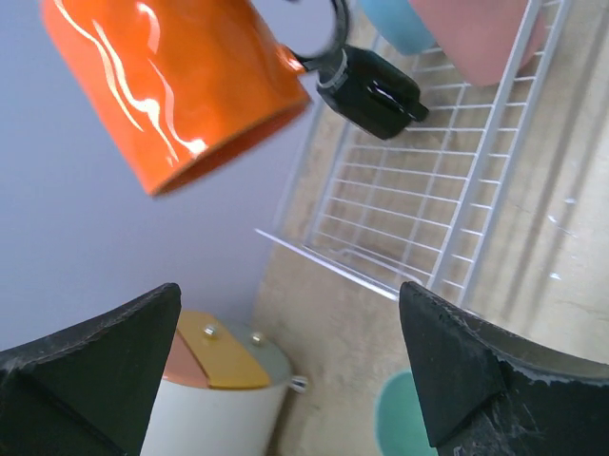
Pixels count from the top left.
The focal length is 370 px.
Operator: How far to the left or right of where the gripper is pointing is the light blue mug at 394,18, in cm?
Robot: Right: 11.1 centimeters.
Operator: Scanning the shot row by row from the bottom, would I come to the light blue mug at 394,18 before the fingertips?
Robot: No.
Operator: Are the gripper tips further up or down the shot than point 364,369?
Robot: Up.
